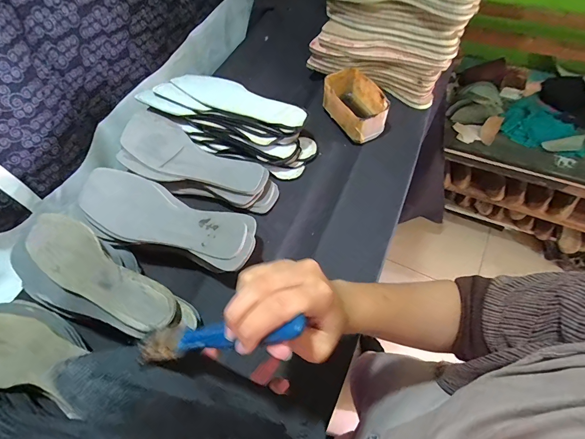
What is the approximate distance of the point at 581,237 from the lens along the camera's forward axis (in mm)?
1183

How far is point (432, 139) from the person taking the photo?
962 millimetres

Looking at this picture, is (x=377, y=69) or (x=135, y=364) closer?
(x=135, y=364)

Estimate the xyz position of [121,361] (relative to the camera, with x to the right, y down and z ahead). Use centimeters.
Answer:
(-14.2, 11.8, 26.7)

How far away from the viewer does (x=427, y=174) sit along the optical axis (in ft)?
3.68

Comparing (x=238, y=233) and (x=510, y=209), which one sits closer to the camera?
(x=238, y=233)

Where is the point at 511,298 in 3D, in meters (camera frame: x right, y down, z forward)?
(0.202, 0.073, 0.320)

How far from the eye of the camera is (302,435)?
0.31 metres

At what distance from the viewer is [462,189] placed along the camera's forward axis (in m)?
1.18

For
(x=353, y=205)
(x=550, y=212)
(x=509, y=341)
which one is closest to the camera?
(x=509, y=341)

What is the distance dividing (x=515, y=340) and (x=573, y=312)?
61 millimetres

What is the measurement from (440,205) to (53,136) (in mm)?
1212

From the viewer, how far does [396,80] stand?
2.120ft

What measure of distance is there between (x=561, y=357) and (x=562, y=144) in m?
0.93

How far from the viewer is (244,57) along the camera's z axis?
88.5 cm

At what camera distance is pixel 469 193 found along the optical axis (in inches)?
46.45

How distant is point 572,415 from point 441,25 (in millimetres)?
562

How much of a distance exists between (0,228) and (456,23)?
2.793ft

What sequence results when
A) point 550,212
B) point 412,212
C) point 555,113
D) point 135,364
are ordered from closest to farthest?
point 135,364 → point 555,113 → point 550,212 → point 412,212

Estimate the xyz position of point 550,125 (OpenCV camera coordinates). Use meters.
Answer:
(0.710, -0.261, 0.957)

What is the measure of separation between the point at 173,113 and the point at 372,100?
359 millimetres

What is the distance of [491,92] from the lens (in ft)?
3.24
